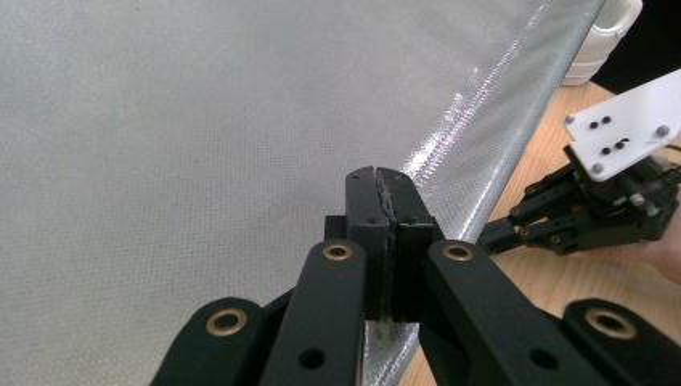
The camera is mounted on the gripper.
<question>Is the separation between the spot at <61, 362> and the camera under 1.9 in? Yes or no?</question>
<answer>No</answer>
<question>Is the camera closer to the spot at <65, 328> than to the spot at <569, 23>? Yes or no?</question>
<answer>Yes</answer>
<question>How far would I have to move to get from the spot at <445, 336> to the spot at <569, 23> in a straight line in inches?</question>
<answer>7.0 in</answer>
<question>Estimate the distance from the camera to the spot at <680, 177>. Give it in inches.</question>
<answer>8.3 in</answer>
